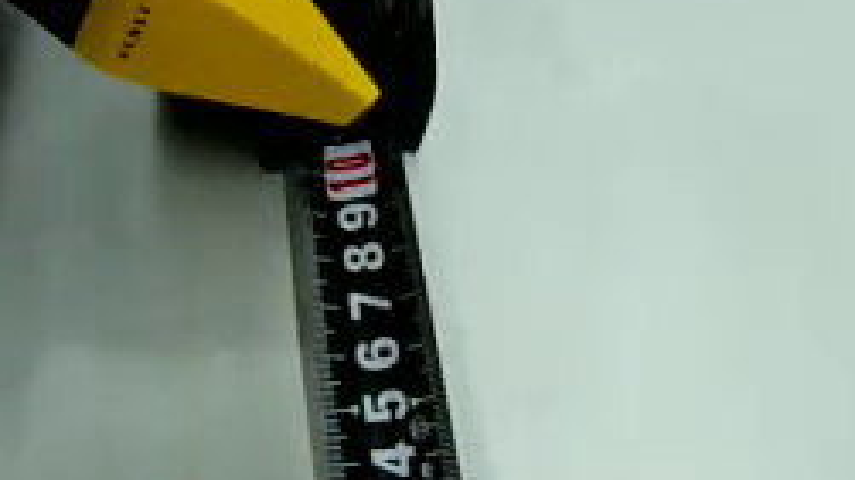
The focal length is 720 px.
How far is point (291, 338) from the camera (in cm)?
15.0
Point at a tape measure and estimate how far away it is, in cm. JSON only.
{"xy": [390, 461], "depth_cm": 11.6}
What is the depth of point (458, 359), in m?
0.145
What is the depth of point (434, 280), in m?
0.150
